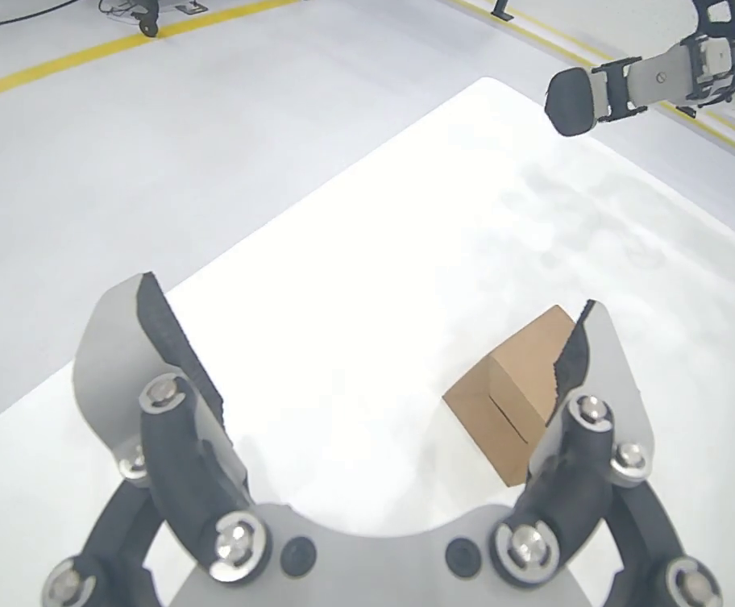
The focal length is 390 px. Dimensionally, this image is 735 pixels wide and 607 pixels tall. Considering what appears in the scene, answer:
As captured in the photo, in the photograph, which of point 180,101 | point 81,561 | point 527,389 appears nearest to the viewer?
point 81,561

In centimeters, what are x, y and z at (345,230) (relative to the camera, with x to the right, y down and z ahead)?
(-2.2, -7.2, 37.7)

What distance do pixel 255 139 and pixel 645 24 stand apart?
245.0 centimetres

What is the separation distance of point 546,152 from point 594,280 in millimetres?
226

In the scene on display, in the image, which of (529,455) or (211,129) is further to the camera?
(211,129)

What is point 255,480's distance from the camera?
0.251 meters

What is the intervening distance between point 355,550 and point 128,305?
7.1 cm

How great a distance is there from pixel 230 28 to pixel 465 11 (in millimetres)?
1684

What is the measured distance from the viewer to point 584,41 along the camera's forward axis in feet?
7.671

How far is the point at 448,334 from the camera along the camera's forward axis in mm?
341

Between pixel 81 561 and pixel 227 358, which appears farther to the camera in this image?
pixel 227 358

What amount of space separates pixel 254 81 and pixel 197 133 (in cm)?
42.2

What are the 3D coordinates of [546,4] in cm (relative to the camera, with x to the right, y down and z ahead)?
(118.3, -198.6, 233.5)

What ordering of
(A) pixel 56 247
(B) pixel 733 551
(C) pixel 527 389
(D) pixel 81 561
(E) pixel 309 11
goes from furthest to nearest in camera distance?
1. (E) pixel 309 11
2. (A) pixel 56 247
3. (B) pixel 733 551
4. (C) pixel 527 389
5. (D) pixel 81 561

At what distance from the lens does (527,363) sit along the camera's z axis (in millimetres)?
249

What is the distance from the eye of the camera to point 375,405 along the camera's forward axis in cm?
29.4

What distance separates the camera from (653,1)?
1.961 meters

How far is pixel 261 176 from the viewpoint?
1.269 m

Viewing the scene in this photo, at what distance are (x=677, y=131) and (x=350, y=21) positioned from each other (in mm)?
2064

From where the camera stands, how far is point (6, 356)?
32.95 inches

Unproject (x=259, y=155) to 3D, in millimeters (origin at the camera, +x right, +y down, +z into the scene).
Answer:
(-375, -509, 1321)

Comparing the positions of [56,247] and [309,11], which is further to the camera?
[309,11]

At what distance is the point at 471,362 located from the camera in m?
0.331
